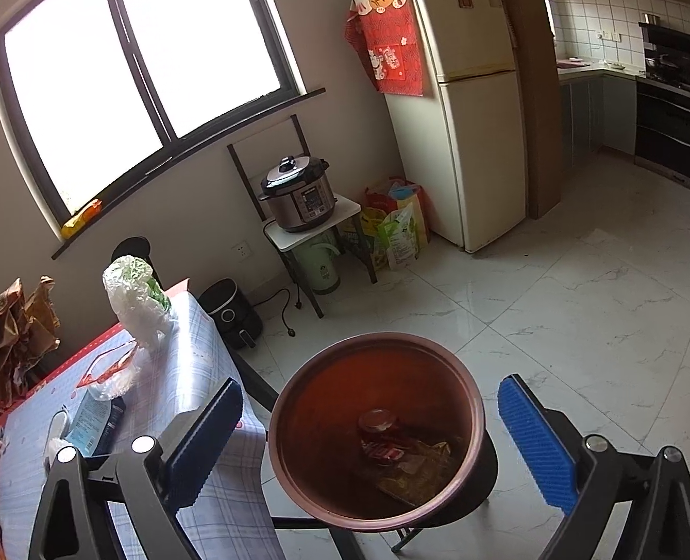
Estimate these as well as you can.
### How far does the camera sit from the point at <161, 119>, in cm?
119.3 cm.

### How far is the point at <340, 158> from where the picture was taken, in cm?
Somewhere near 160.0 cm.

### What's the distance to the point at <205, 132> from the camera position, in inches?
52.5 in, roughly.

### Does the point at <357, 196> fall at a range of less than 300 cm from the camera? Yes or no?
yes

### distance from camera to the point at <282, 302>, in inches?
I'd estimate 67.1 in.

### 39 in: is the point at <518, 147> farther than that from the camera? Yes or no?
yes

